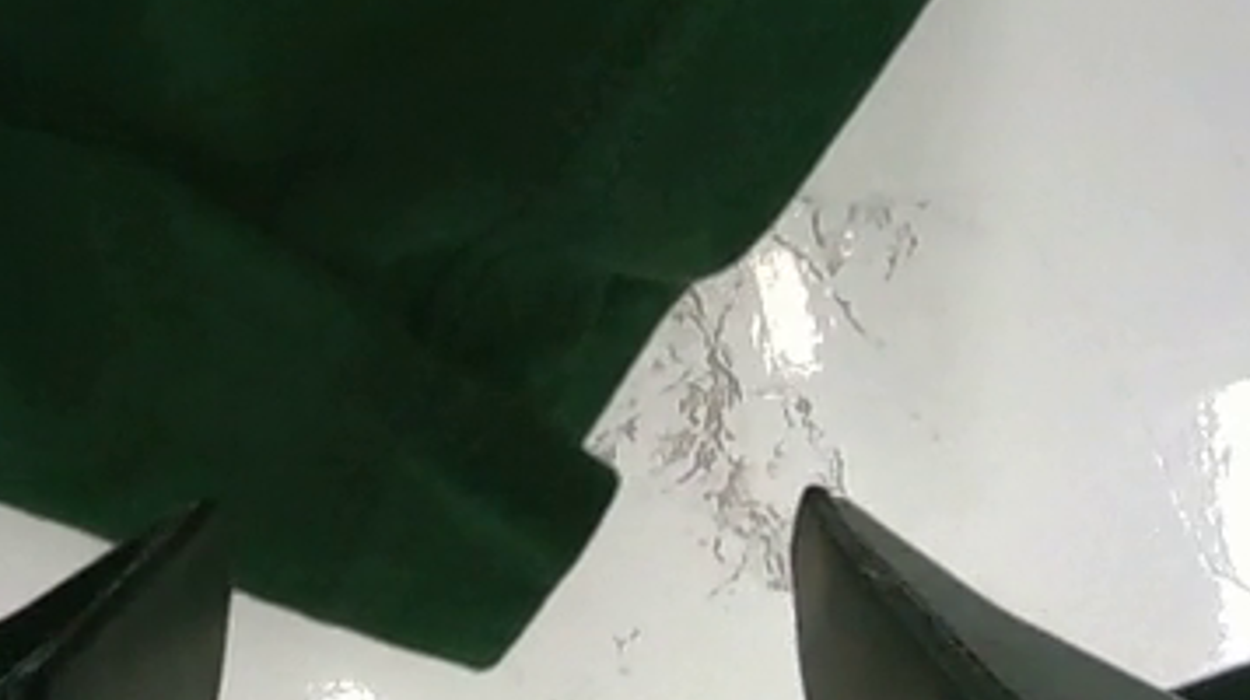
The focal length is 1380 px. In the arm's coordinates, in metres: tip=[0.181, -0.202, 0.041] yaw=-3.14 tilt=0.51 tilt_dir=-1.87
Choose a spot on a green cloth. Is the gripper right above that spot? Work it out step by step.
Green cloth: at (85, 22)
Spot straight below the gripper: (480, 457)
Error right in the picture ~ -0.042 m
Error up in the picture ~ 0.052 m
Picture right, in the arm's axes = (cos(yaw), sin(yaw)) = (cos(-3.14), sin(-3.14)) = (-1.000, -0.002)
Picture up, in the arm's axes = (-sin(yaw), cos(yaw)) = (0.002, -1.000)
Move = error right * picture right + error up * picture up = -0.042 * (-1.000, -0.002) + 0.052 * (0.002, -1.000) = (0.042, -0.052) m
Target = tip + move = (0.181, -0.202) + (0.042, -0.052) = (0.223, -0.254) m
Distance to move = sqrt(0.042**2 + (-0.052)**2) = 0.067 m
Lined up (within 0.02 m)? 0.067 >= 0.02, so no
